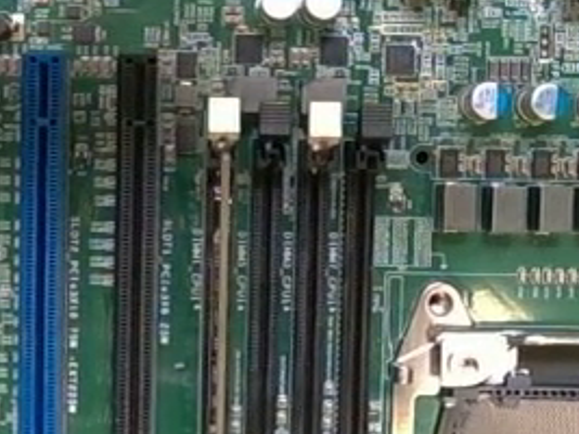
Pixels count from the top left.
Where along the depth axis is pixel (x=285, y=283), counting from the camera in centimeters? No need to be exact. Just the number. 19
Where along the depth axis is pixel (x=5, y=64), counting from the camera in centimeters? No need to be exact. Just the number. 18
Where along the depth axis is pixel (x=81, y=198), counting from the camera in centimeters? No need to be exact. Just the number. 19
Where along the depth axis is pixel (x=465, y=317), counting from the camera in centimeters? No need to be exact. Just the number. 20
Where along the depth axis is pixel (x=63, y=55), counting from the camera in centimeters? No need to be exact. Just the number. 18
Where along the depth axis is pixel (x=558, y=244), counting from the camera in centimeters? No need to be exact. Just the number. 20
How far does pixel (x=259, y=311) lie from the point of view of this shot in centimeters? No need to be exact. Just the number. 19
How far from pixel (x=81, y=198) is pixel (x=63, y=55) in centimeters? No need to be exact. Just the number. 3
